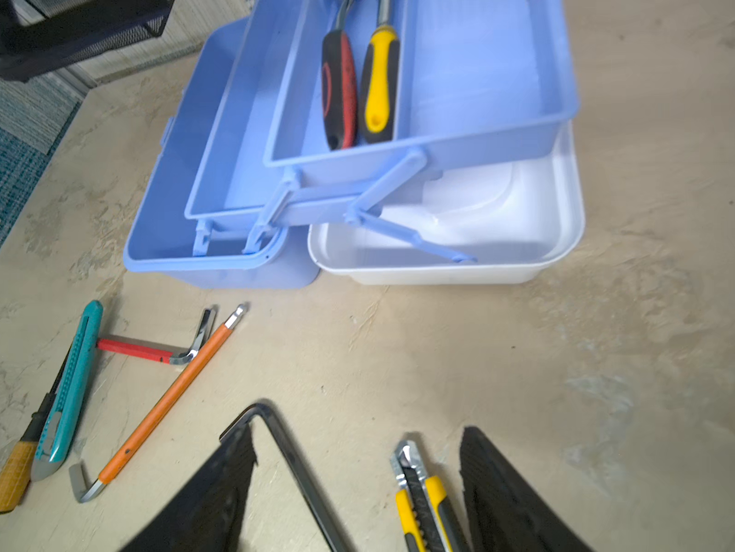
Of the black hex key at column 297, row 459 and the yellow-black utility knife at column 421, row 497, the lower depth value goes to the yellow-black utility knife.
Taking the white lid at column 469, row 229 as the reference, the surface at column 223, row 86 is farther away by 0.110 m.
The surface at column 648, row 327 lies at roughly 0.185 m from the camera.
